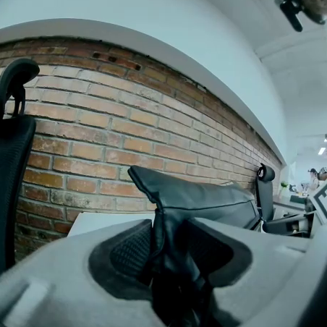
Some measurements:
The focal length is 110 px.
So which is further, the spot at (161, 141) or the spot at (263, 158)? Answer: the spot at (263, 158)
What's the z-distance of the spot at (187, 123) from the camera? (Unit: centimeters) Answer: approx. 50.7 centimeters
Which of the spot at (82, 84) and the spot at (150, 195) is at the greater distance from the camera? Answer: the spot at (82, 84)
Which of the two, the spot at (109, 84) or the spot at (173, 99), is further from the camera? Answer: the spot at (173, 99)
